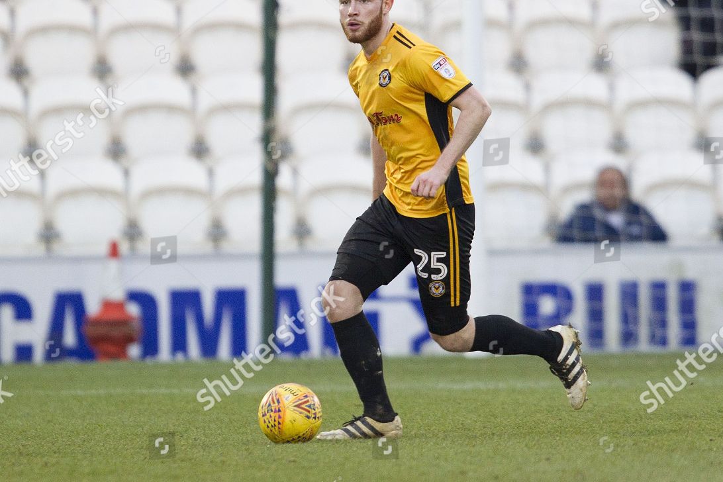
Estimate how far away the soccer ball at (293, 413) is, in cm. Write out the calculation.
Opposite edges: (257, 413), (322, 413)
Real span ~ 22.7 cm
Apparent span = 322 - 257 = 65 px
Focal length ~ 2720 px
Distance from the camera = focal length * real span / apparent span = 2720 * 22.7 / 65 = 949.9 cm
